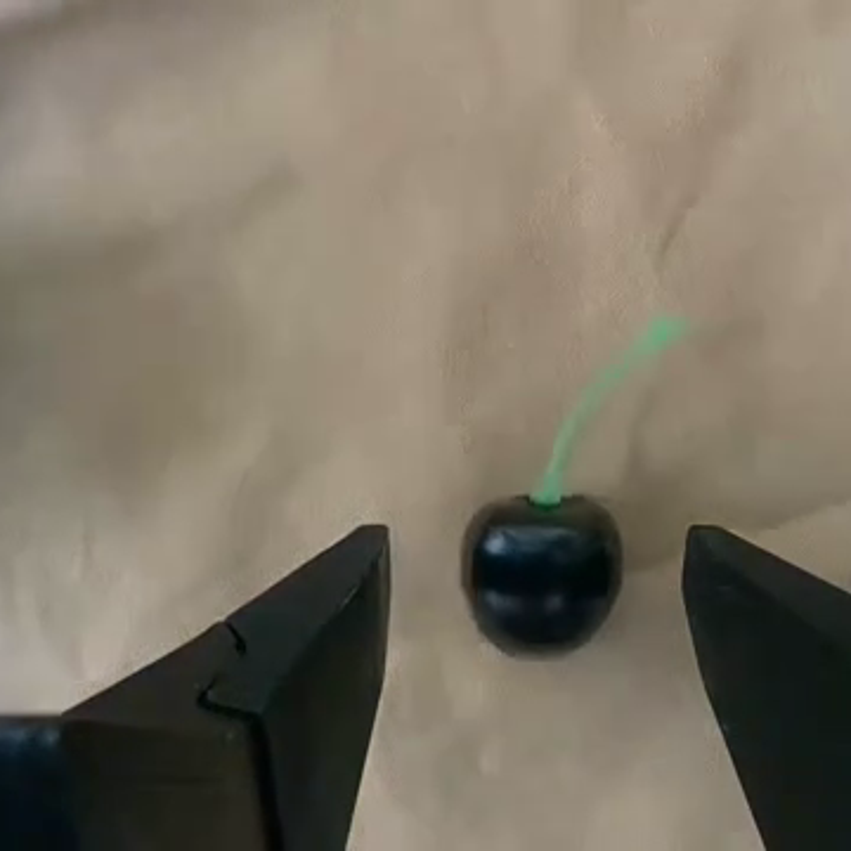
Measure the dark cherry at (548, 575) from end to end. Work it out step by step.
Physical size: about 2.3 cm
Opposite edges: (464, 575), (620, 575)
Size in the image = 620 - 464 = 156 px
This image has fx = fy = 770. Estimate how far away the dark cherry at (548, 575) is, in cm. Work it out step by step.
Distance = focal length * physical size / size in the image = 770 * 2.3 / 156 = 11.4 cm
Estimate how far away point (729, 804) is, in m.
0.124
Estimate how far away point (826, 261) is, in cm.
12.2
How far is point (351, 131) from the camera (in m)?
0.121
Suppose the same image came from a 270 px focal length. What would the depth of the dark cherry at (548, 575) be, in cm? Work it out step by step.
Distance = focal length * physical size / size in the image = 270 * 2.3 / 156 = 4.0 cm
